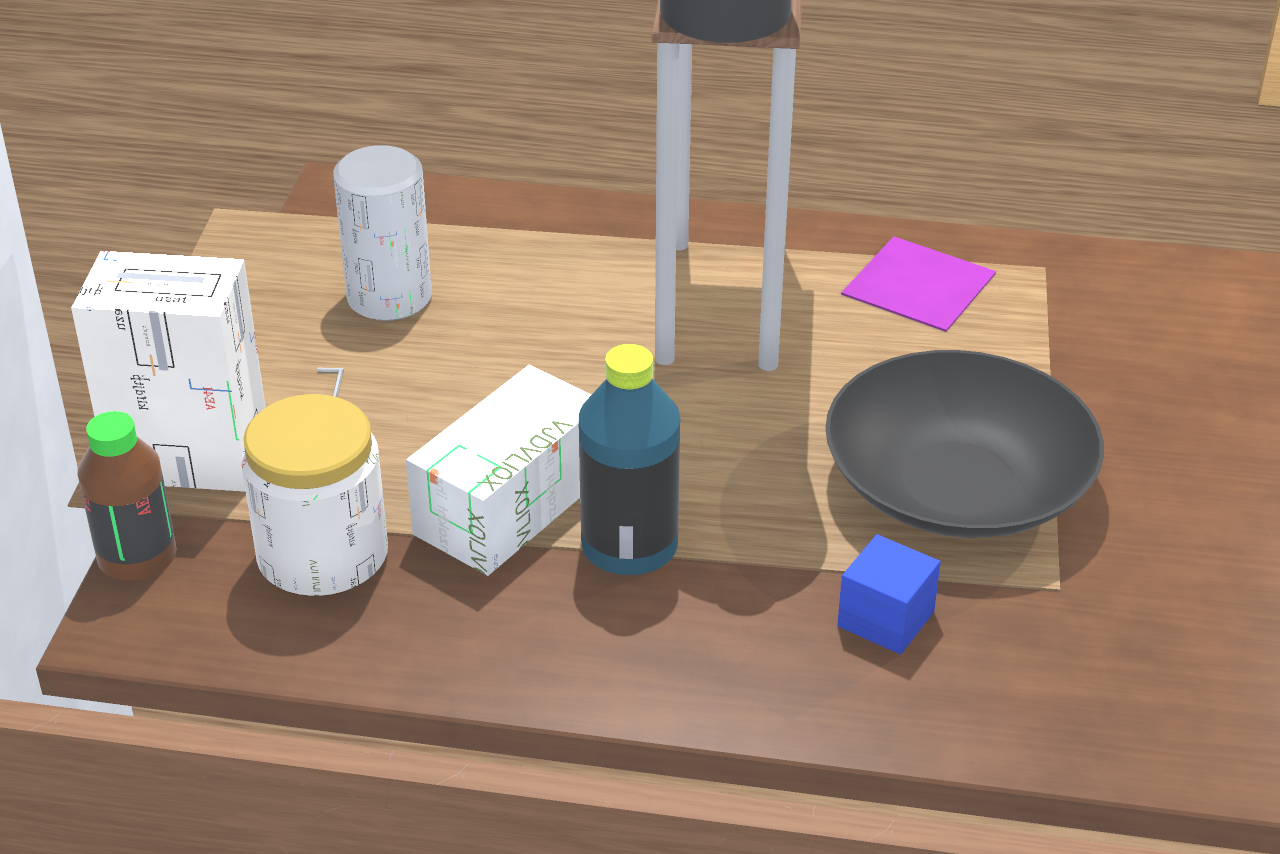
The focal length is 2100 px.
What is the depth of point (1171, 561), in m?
1.41
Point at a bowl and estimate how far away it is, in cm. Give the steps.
Pixel: (964, 442)
Endpoints: (828, 444), (1103, 444)
Span in the image = 1103 − 828 = 275 px
Real span ≈ 18.9 cm
Depth = focal length × real span / span in the image = 2100 × 18.9 / 275 = 144.3 cm
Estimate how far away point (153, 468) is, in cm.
136.3
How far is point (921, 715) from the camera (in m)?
1.31
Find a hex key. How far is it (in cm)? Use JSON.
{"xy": [338, 379], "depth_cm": 155.6}
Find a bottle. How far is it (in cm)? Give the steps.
Pixel: (629, 467)
Endpoints: (579, 459), (679, 459)
Span in the image = 679 − 579 = 100 px
Real span ≈ 6.5 cm
Depth = focal length × real span / span in the image = 2100 × 6.5 / 100 = 136.5 cm
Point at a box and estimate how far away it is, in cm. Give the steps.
Pixel: (174, 358)
Endpoints: (153, 254), (187, 487)
Span in the image = √((187 − 153)² + (487 − 254)²) = 235 px
Real span ≈ 16.6 cm
Depth = focal length × real span / span in the image = 2100 × 16.6 / 235 = 148.3 cm
